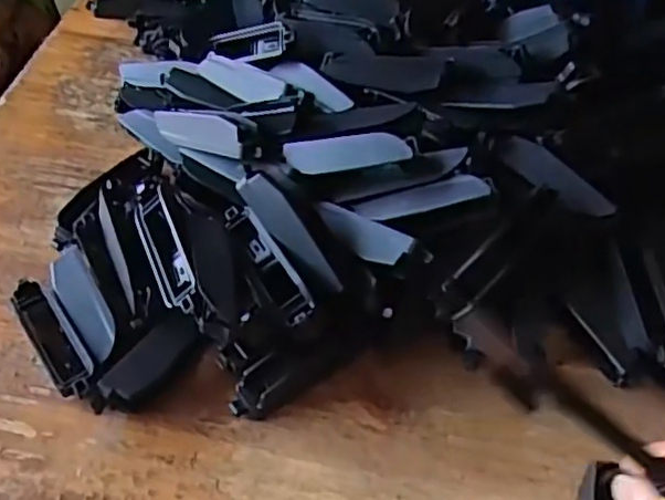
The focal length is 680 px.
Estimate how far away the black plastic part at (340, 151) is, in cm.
32.3
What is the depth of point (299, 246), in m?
0.292
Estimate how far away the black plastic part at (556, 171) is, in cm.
33.3
